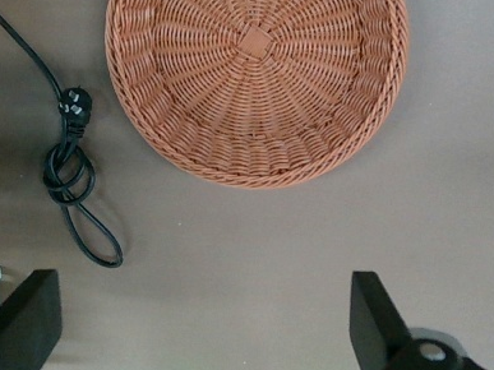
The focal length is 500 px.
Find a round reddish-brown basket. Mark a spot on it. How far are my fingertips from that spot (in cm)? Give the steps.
Where the fingertips would meet: at (209, 278), depth ≈ 16.3 cm
Round reddish-brown basket: at (258, 14), depth ≈ 50.7 cm
Forward = object depth - fingertip depth = 50.7 - 16.3 = 34.4 cm
Right of the fingertips ≈ 2.5 cm
Down from the fingertips ≈ -16.0 cm
Straight-line distance = √(forward² + right² + down²) = √(34.4² + 2.5² + (-16.0)²) = 38.0 cm
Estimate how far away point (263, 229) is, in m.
0.591
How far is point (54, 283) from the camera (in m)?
0.146
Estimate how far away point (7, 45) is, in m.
0.551
